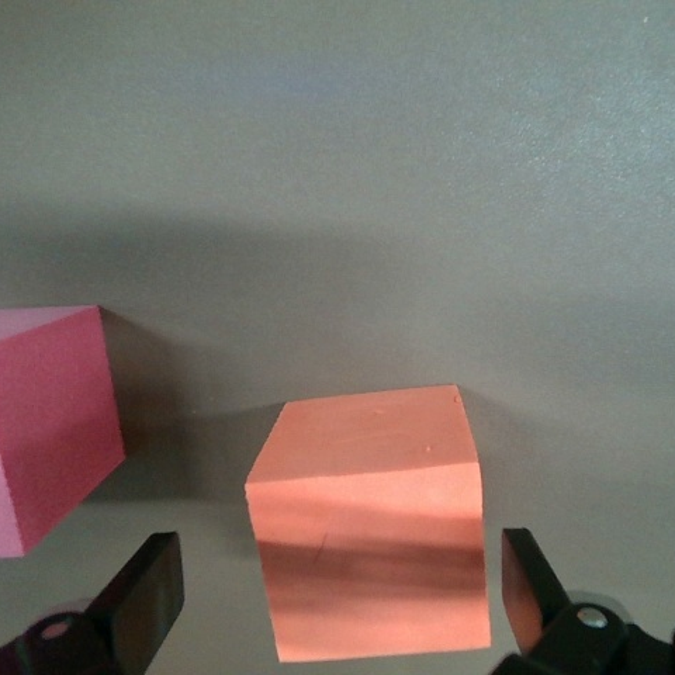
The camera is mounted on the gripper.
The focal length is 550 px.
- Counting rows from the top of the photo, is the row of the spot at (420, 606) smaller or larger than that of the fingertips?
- Larger
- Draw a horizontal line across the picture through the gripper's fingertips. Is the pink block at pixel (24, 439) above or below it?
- Above
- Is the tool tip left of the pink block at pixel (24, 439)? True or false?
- False
